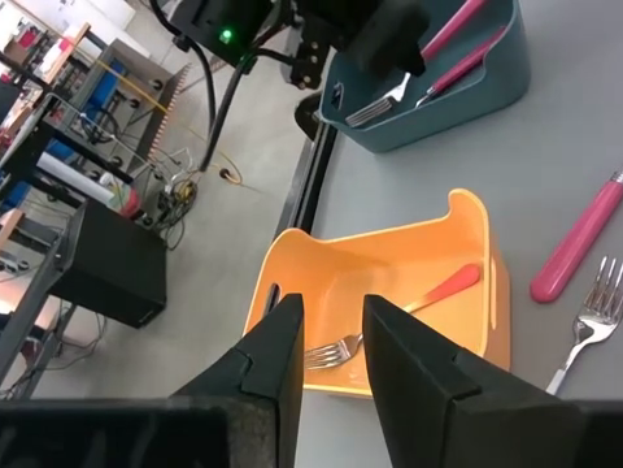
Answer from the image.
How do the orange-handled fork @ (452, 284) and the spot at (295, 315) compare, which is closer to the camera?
spot at (295, 315)

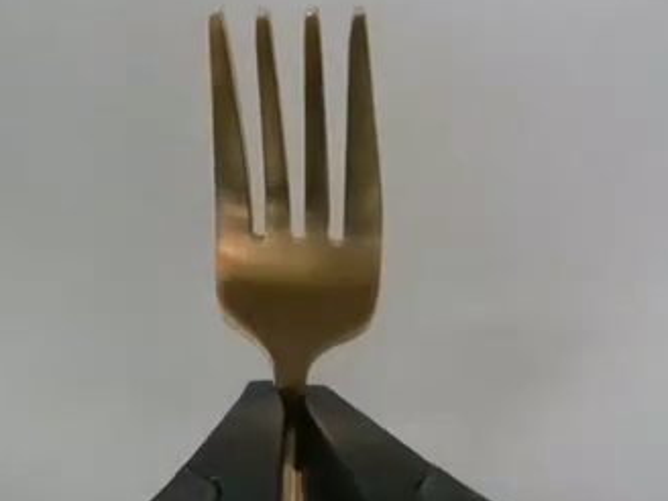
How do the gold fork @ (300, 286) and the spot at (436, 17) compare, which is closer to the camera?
gold fork @ (300, 286)

